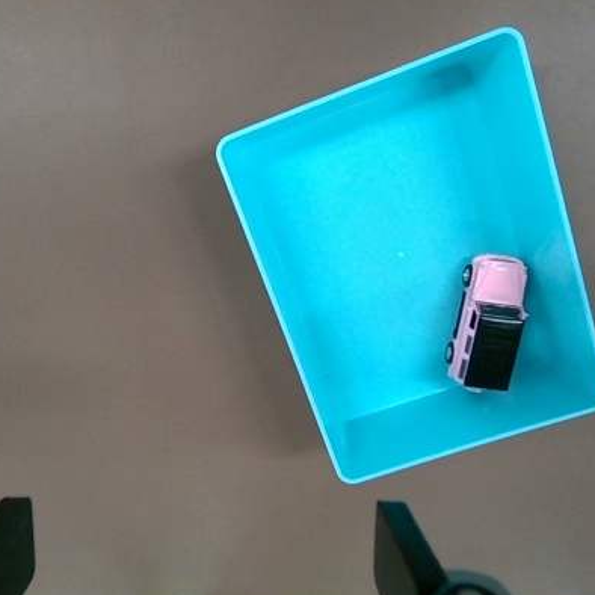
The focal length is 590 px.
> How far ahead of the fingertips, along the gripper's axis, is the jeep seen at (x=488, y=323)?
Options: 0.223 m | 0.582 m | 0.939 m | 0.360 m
0.360 m
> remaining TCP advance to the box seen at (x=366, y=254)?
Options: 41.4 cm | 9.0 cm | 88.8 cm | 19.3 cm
41.4 cm
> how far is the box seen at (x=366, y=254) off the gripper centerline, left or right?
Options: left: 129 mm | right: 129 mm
right: 129 mm
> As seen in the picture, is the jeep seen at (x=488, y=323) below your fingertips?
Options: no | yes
no
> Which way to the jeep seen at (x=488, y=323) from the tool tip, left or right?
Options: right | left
right
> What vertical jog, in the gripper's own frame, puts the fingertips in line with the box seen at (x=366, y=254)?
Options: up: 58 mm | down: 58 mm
up: 58 mm
